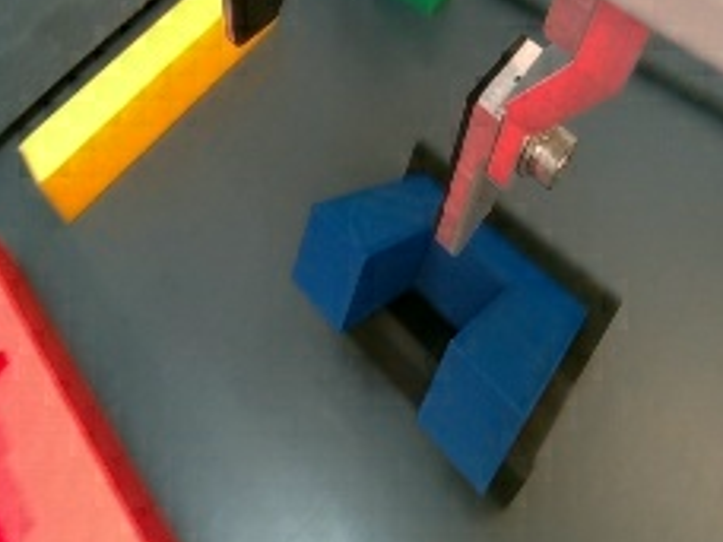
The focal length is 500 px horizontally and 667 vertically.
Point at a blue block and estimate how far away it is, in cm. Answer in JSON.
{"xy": [359, 251], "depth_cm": 19.7}
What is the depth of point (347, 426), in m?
0.261
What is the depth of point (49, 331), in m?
0.293
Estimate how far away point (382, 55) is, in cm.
37.3
